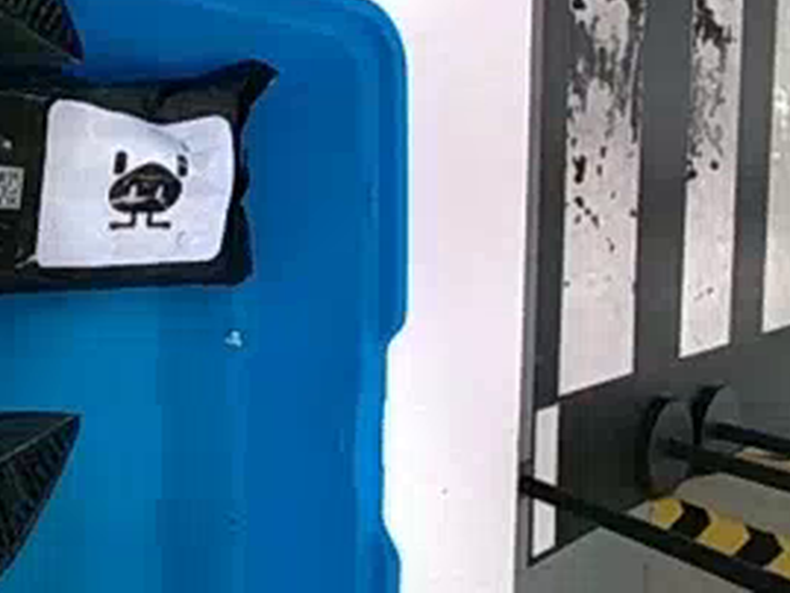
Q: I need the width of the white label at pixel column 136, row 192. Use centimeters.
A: approx. 6.2 centimeters
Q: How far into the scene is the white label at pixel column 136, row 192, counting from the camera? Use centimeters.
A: approx. 20.8 centimeters
